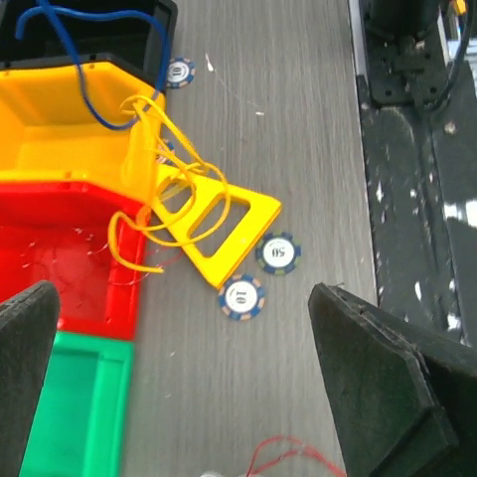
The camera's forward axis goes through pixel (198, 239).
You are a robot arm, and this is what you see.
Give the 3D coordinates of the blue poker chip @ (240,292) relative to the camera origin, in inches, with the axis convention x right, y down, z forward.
(1.5, 1.8, 14.9)
